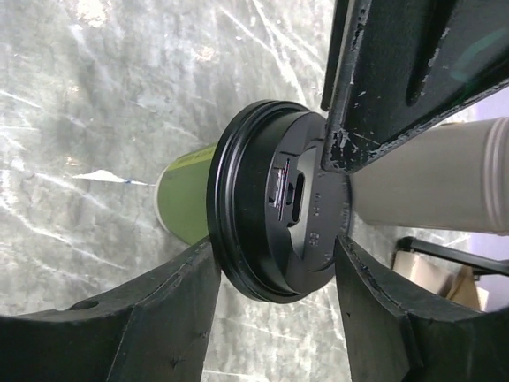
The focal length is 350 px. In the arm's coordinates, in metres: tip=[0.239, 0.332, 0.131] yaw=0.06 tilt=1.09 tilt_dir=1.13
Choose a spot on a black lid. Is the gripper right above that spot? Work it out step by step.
Black lid: at (277, 210)
Going straight down, the gripper lands at: (277, 242)
Offset right in the image ≈ -0.007 m
Offset up in the image ≈ 0.014 m
Image right, in the arm's axes = (cos(yaw), sin(yaw)) = (cos(0.06), sin(0.06)) = (0.998, 0.060)
Image up, in the arm's axes = (-sin(yaw), cos(yaw)) = (-0.060, 0.998)
Move = offset right * image right + offset up * image up = -0.007 * (0.998, 0.060) + 0.014 * (-0.060, 0.998) = (-0.008, 0.014) m
Target = tip + move = (0.239, 0.332) + (-0.008, 0.014) = (0.231, 0.346) m
Length of the move = sqrt((-0.008)^2 + 0.014^2) = 0.016 m
Lined up (within 0.02 m)? 0.016 < 0.02, so yes
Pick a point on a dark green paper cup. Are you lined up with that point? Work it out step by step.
Dark green paper cup: at (181, 184)
Going straight down, the gripper lands at: (277, 242)
Offset right in the image ≈ -0.011 m
Offset up in the image ≈ 0.029 m
Image right, in the arm's axes = (cos(yaw), sin(yaw)) = (cos(0.06), sin(0.06)) = (0.998, 0.060)
Image up, in the arm's axes = (-sin(yaw), cos(yaw)) = (-0.060, 0.998)
Move = offset right * image right + offset up * image up = -0.011 * (0.998, 0.060) + 0.029 * (-0.060, 0.998) = (-0.013, 0.028) m
Target = tip + move = (0.239, 0.332) + (-0.013, 0.028) = (0.226, 0.360) m
Length of the move = sqrt((-0.013)^2 + 0.028^2) = 0.031 m
Lined up (within 0.02 m)? 0.031 >= 0.02, so no
